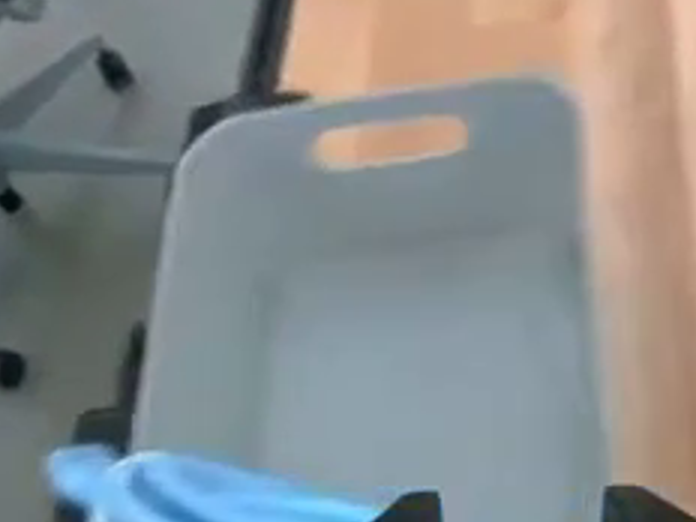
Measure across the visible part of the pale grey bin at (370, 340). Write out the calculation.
Actual size ~ 15.7 cm
Opposite edges: (161, 269), (591, 332)
Size in pixels = sqrt((591 - 161)**2 + (332 - 269)**2) = 435 px
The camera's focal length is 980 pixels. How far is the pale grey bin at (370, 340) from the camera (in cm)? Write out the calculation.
Distance from the camera = focal length * actual size / size in pixels = 980 * 15.7 / 435 = 35.4 cm
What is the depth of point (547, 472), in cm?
33.8
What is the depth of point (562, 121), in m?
0.332
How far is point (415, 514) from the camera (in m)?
0.095
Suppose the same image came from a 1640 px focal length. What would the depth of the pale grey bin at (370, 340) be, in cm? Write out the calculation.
Distance from the camera = focal length * actual size / size in pixels = 1640 * 15.7 / 435 = 59.2 cm
